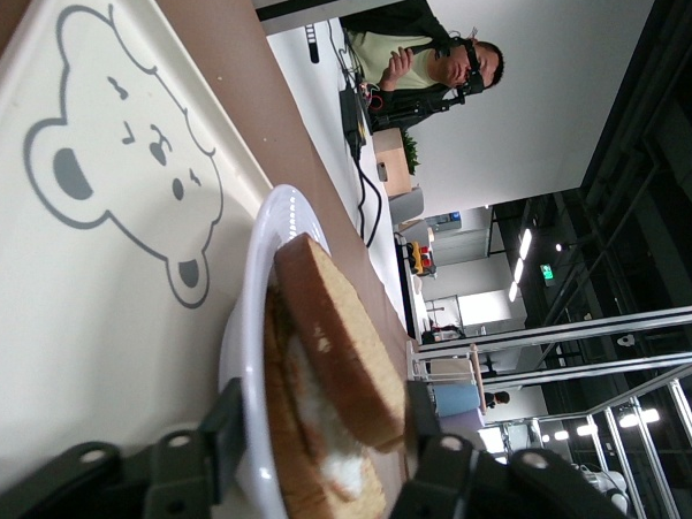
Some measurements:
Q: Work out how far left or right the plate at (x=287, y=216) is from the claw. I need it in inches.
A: Seen from the wrist camera, the plate at (x=287, y=216) is offset from the fingertips by 1.0 in to the left.
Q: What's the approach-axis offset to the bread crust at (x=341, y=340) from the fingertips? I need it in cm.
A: The axial distance from the jaws to the bread crust at (x=341, y=340) is 0.9 cm.
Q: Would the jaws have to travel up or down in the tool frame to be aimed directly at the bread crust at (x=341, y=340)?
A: To aim directly at the bread crust at (x=341, y=340), the end effector must shift, in its own frame, up.
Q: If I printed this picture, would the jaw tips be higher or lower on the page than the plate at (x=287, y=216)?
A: The jaw tips are lower in the picture.
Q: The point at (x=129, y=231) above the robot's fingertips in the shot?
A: Yes.
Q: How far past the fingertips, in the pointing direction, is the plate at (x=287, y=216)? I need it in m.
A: The forward distance from the fingertips along the tool axis to the plate at (x=287, y=216) is 0.071 m.
